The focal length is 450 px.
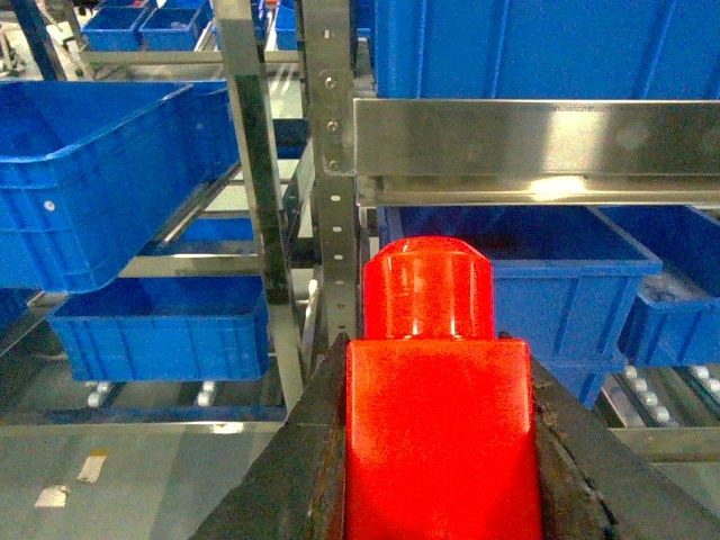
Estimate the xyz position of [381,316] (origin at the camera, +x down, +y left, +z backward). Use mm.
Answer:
(7, -3, -87)

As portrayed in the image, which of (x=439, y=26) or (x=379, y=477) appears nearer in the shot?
(x=379, y=477)

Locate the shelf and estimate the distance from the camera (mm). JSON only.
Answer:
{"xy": [332, 169], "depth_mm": 581}

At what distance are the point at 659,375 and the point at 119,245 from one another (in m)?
1.016

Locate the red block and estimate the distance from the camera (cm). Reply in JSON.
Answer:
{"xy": [438, 384], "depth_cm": 7.7}

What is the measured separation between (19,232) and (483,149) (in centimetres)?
48.9

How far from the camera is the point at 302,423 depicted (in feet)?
0.244

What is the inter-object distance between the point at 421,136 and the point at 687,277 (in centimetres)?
108.7

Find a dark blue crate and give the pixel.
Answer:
(540, 264)

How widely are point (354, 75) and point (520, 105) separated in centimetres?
21.3

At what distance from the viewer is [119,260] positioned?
571 mm

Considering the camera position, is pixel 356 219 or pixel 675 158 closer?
pixel 675 158

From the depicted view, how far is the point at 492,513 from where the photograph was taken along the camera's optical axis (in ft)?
0.243

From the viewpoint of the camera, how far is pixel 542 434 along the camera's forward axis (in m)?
0.074

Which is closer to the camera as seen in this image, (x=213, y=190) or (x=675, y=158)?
(x=675, y=158)

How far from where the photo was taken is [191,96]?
30.87 inches

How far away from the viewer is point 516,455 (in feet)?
0.243

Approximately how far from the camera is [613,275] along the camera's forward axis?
59.9cm

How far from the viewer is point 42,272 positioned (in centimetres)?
51.5

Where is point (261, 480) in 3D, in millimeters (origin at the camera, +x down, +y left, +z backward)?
(29, 15, -65)
